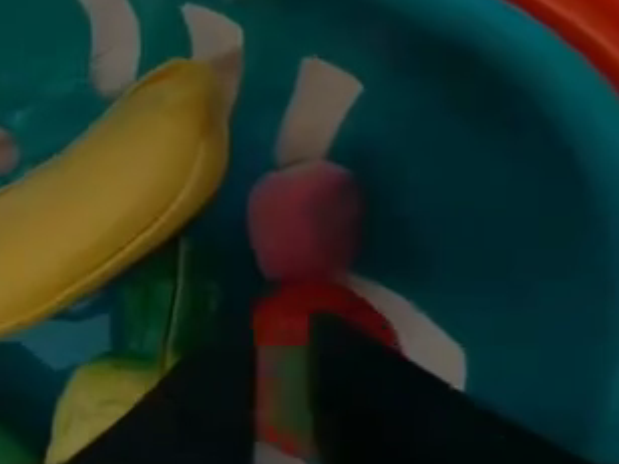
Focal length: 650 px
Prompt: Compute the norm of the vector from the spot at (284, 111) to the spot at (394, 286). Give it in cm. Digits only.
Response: 5.9

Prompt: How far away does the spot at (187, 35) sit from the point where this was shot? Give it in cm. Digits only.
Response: 17.4

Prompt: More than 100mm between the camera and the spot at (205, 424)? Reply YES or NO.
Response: NO

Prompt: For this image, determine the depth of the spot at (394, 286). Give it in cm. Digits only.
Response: 19.0

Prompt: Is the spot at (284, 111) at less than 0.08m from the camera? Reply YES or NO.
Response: NO

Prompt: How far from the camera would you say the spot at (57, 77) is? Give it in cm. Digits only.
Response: 17.8

